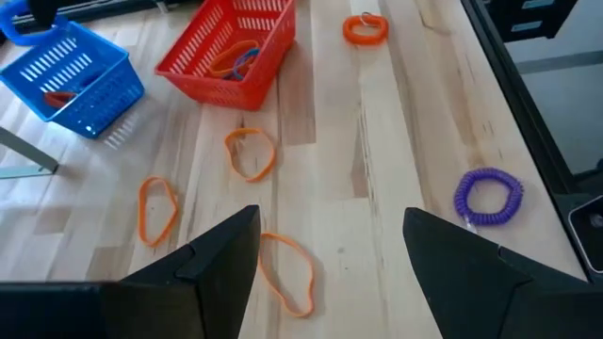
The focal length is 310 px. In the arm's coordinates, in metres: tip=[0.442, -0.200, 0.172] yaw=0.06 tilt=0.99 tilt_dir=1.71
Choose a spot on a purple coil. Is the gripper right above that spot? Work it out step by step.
Purple coil: pixel (488, 173)
Where the gripper would land: (341, 313)
Error right in the image ~ 0.128 m
Error up in the image ~ 0.096 m
Image right, in the arm's axes = (cos(yaw), sin(yaw)) = (cos(0.06), sin(0.06)) = (0.998, 0.060)
Image up, in the arm's axes = (-sin(yaw), cos(yaw)) = (-0.060, 0.998)
Move = error right * image right + error up * image up = 0.128 * (0.998, 0.060) + 0.096 * (-0.060, 0.998) = (0.122, 0.103) m
New position = tip + move = (0.442, -0.200) + (0.122, 0.103) = (0.564, -0.097) m
Length of the move = sqrt(0.122**2 + 0.103**2) = 0.160 m
Lined up (within 0.02 m)? 0.160 >= 0.02, so no
